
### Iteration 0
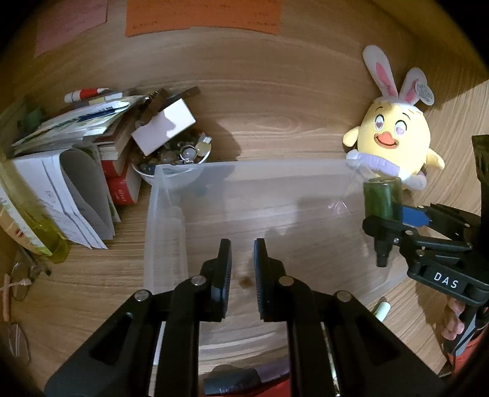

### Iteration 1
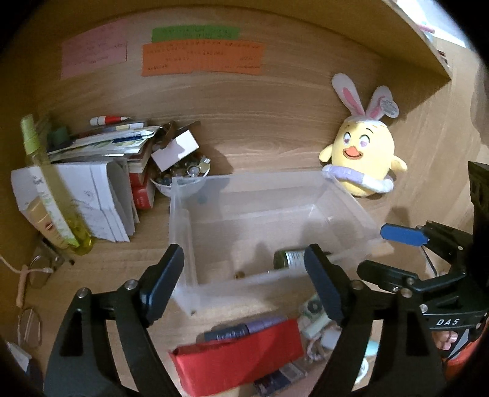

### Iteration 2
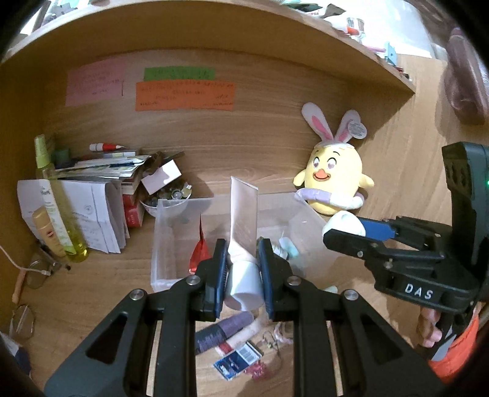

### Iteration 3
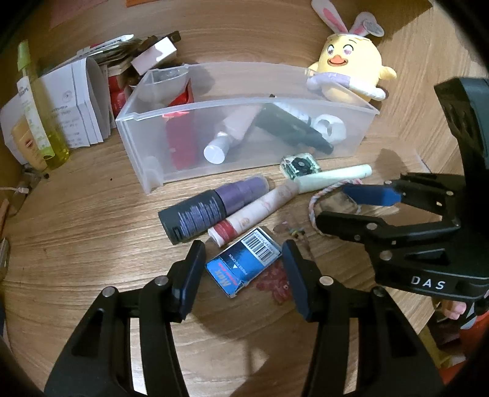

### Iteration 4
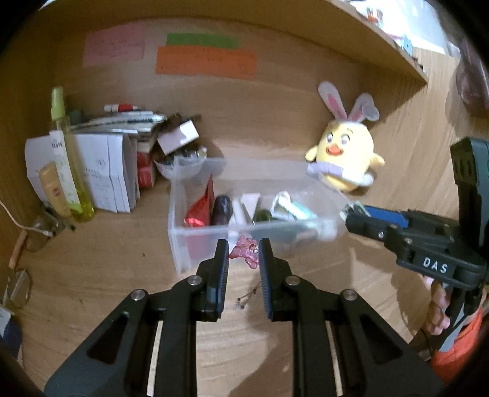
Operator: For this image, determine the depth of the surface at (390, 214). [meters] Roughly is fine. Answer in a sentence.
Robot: The estimated depth of the surface at (390, 214) from the camera is 0.15 m.
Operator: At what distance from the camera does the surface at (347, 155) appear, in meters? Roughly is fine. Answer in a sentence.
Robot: The distance from the camera to the surface at (347, 155) is 0.37 m.
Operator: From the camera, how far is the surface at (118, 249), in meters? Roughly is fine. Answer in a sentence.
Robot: From the viewpoint of this photo, the surface at (118, 249) is 0.21 m away.
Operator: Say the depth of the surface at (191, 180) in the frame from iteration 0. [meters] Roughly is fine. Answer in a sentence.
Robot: The camera's distance to the surface at (191, 180) in the frame from iteration 0 comes out to 0.18 m.
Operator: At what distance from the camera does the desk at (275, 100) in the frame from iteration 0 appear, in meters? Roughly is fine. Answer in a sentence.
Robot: The desk at (275, 100) in the frame from iteration 0 lies at roughly 0.27 m from the camera.
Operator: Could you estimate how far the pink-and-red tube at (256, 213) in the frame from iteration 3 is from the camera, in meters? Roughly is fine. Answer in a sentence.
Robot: From where the picture was taken, the pink-and-red tube at (256, 213) in the frame from iteration 3 is about 0.14 m away.
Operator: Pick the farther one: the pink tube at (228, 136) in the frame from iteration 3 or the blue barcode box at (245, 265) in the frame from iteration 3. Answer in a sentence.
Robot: From the camera's viewpoint, the farther of the pink tube at (228, 136) in the frame from iteration 3 and the blue barcode box at (245, 265) in the frame from iteration 3 is the pink tube.
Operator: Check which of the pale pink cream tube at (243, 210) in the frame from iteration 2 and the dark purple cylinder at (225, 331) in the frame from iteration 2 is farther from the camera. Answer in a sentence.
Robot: Between the dark purple cylinder at (225, 331) in the frame from iteration 2 and the pale pink cream tube at (243, 210) in the frame from iteration 2, the one that lies farther from the camera is the dark purple cylinder.
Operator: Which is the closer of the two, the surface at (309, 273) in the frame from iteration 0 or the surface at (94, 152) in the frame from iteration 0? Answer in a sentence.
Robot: In the comparison between the surface at (309, 273) in the frame from iteration 0 and the surface at (94, 152) in the frame from iteration 0, the closer to the camera is the surface at (94, 152) in the frame from iteration 0.
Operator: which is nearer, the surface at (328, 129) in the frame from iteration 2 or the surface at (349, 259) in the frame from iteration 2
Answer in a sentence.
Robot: Weighing the surface at (328, 129) in the frame from iteration 2 against the surface at (349, 259) in the frame from iteration 2 for camera distance, the nearer is the surface at (349, 259) in the frame from iteration 2.
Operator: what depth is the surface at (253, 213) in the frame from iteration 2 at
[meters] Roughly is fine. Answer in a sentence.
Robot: Along the camera's viewing axis, the surface at (253, 213) in the frame from iteration 2 is 0.13 m out.
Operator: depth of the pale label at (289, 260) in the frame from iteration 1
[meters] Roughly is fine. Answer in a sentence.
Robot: As far as I can tell, the pale label at (289, 260) in the frame from iteration 1 is 0.20 m from the camera.
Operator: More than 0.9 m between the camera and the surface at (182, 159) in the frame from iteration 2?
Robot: no
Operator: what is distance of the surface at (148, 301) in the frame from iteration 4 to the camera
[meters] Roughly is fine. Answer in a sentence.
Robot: Measured from the camera, the surface at (148, 301) in the frame from iteration 4 is 0.06 m away.
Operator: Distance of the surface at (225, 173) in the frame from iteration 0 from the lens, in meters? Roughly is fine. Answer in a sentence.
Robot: The camera sees the surface at (225, 173) in the frame from iteration 0 at a depth of 0.19 m.
